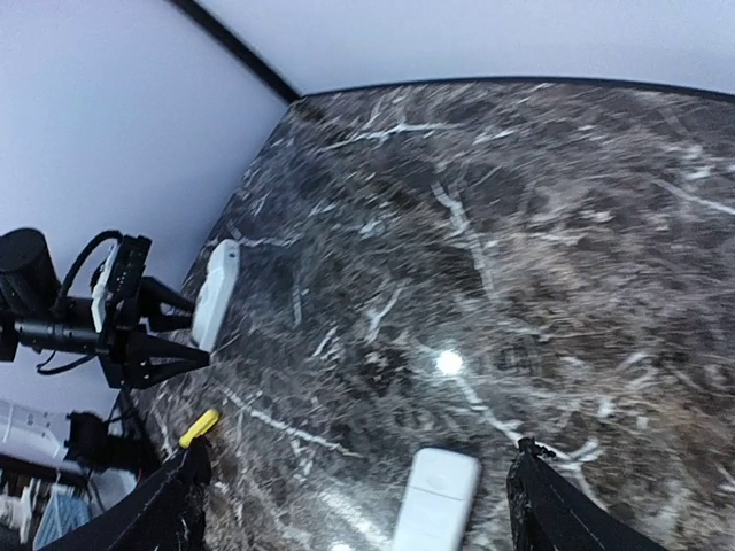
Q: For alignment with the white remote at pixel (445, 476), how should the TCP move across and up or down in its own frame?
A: right: 2.7 in and down: 6.8 in
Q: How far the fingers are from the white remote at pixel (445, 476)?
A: 8.7 in
